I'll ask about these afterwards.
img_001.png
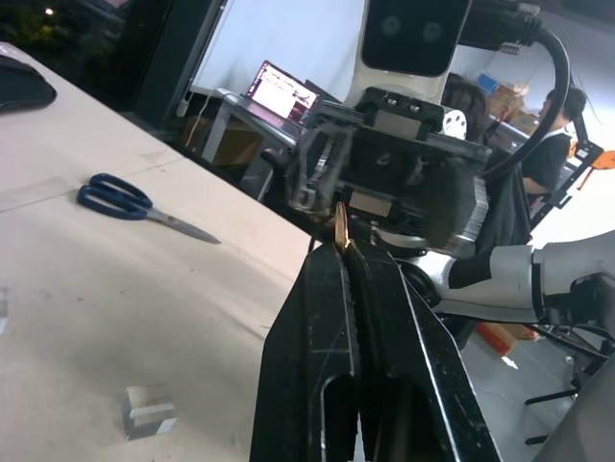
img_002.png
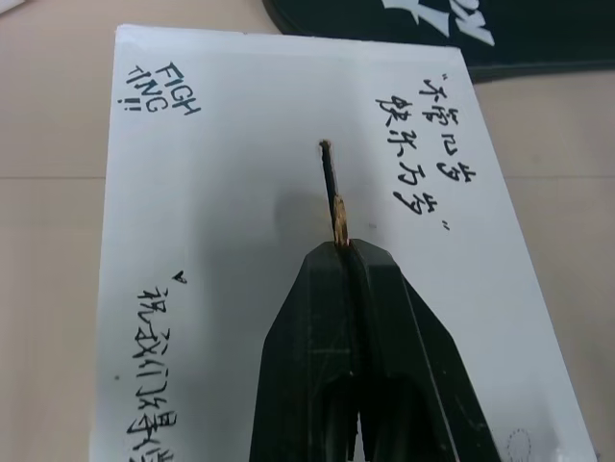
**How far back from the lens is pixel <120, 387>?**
9.2 cm

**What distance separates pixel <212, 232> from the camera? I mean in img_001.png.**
52.1 cm

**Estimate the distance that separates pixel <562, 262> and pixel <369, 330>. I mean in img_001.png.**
30.1 cm

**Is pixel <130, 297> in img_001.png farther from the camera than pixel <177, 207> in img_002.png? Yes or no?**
Yes

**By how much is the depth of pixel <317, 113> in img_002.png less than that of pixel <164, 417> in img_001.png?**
14.0 cm

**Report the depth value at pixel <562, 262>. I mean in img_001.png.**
29.5 cm

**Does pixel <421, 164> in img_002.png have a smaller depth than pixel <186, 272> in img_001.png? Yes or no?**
Yes

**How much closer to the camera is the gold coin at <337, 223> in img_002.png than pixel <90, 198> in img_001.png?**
32.4 cm

